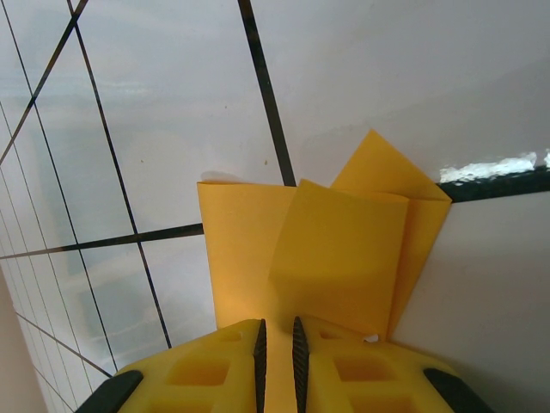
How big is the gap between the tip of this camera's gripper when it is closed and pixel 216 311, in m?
0.03

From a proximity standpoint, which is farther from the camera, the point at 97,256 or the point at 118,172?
the point at 97,256

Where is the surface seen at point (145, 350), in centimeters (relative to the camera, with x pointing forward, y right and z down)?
(18.4, -7.1, 7.7)

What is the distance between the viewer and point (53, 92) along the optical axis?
7.45 inches

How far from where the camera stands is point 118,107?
0.454 ft

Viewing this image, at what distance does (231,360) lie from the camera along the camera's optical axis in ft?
0.22

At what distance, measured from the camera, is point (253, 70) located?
84 mm

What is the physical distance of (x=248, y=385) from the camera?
0.06 meters

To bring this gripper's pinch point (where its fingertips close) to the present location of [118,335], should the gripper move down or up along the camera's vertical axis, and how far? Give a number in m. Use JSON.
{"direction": "down", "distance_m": 0.045}

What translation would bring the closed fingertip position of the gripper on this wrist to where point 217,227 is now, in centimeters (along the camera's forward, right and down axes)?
(1.2, -2.0, -2.9)

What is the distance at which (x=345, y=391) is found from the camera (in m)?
0.06

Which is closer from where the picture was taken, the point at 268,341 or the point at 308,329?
the point at 308,329

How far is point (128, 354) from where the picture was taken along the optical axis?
20.8 centimetres

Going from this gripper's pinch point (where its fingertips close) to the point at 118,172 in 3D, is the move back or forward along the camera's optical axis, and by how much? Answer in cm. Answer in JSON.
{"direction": "forward", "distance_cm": 6.1}

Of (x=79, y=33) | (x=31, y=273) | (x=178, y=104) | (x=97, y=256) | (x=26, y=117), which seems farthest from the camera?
(x=31, y=273)

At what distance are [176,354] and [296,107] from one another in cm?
6.0

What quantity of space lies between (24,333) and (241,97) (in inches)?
27.23

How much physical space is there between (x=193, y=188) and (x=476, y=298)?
0.09 m

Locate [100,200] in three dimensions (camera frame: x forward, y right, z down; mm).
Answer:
(178, -92, -5)

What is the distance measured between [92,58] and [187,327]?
122mm

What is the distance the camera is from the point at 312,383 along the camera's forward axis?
0.06m

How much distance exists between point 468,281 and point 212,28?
0.280ft

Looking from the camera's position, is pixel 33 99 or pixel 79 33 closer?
pixel 79 33

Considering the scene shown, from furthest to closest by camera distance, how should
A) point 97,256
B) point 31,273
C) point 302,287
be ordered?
point 31,273 > point 97,256 > point 302,287

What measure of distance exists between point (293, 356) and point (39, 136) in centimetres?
23.4

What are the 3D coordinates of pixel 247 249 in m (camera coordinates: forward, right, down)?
(0.097, -0.008, 0.011)

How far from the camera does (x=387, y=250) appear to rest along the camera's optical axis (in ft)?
0.22
